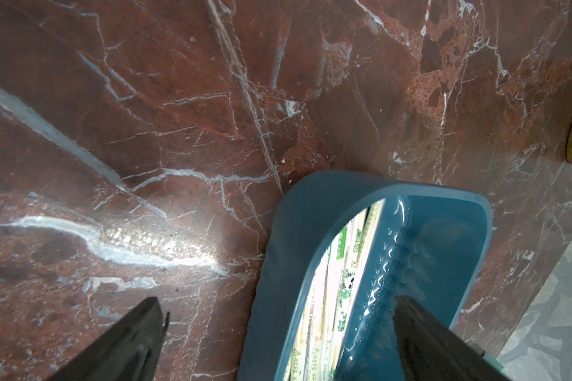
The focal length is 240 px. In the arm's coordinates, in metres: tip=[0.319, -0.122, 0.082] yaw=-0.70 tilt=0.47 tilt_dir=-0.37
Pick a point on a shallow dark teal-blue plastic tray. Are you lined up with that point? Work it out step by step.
Shallow dark teal-blue plastic tray: pixel (433, 233)
Going straight down, the gripper lands at: (229, 224)
Offset right in the image ≈ 0.168 m
Offset up in the image ≈ -0.032 m
Image right, in the arm's axes = (cos(yaw), sin(yaw)) = (cos(-0.70), sin(-0.70)) = (0.765, -0.644)
Image up, in the arm's axes = (-sin(yaw), cos(yaw)) = (0.644, 0.765)
Move = offset right · image right + offset up · image up = 0.168 · (0.765, -0.644) + (-0.032) · (0.644, 0.765) = (0.108, -0.133) m
Target = tip + move = (0.319, -0.122) + (0.108, -0.133) = (0.427, -0.255) m
Length of the move = √(0.108² + (-0.133)²) = 0.171 m
Lined up (within 0.02 m)? 0.171 ≥ 0.02, so no
